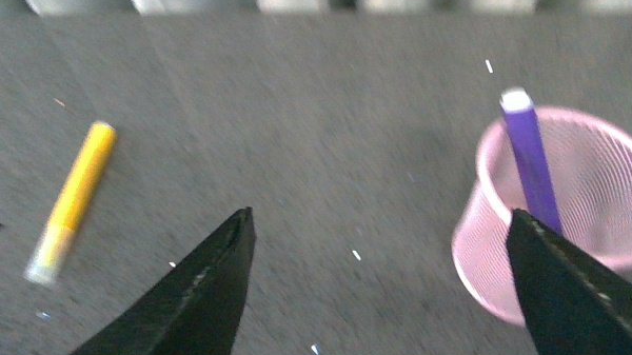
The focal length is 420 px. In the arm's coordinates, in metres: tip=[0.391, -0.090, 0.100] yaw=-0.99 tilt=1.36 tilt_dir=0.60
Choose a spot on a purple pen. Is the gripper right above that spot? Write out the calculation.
Purple pen: pixel (520, 119)
Where the gripper would land: below the image
Offset right in the image ≈ 0.080 m
Offset up in the image ≈ 0.098 m
Image right, in the arm's axes = (cos(yaw), sin(yaw)) = (cos(-0.99), sin(-0.99)) = (0.549, -0.836)
Image up, in the arm's axes = (-sin(yaw), cos(yaw)) = (0.836, 0.549)
Move = offset right * image right + offset up * image up = 0.080 * (0.549, -0.836) + 0.098 * (0.836, 0.549) = (0.126, -0.013) m
Goal = tip + move = (0.391, -0.090) + (0.126, -0.013) = (0.517, -0.103) m
Distance to move = sqrt(0.126^2 + (-0.013)^2) = 0.127 m
Lined up (within 0.02 m)? 0.127 >= 0.02, so no
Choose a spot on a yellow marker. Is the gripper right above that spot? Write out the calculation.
Yellow marker: pixel (59, 231)
Where the gripper would land: below the image
Offset right in the image ≈ -0.208 m
Offset up in the image ≈ 0.109 m
Image right, in the arm's axes = (cos(yaw), sin(yaw)) = (cos(-0.99), sin(-0.99)) = (0.549, -0.836)
Image up, in the arm's axes = (-sin(yaw), cos(yaw)) = (0.836, 0.549)
Move = offset right * image right + offset up * image up = -0.208 * (0.549, -0.836) + 0.109 * (0.836, 0.549) = (-0.023, 0.234) m
Goal = tip + move = (0.391, -0.090) + (-0.023, 0.234) = (0.368, 0.144) m
Distance to move = sqrt((-0.023)^2 + 0.234^2) = 0.235 m
Lined up (within 0.02 m)? 0.235 >= 0.02, so no
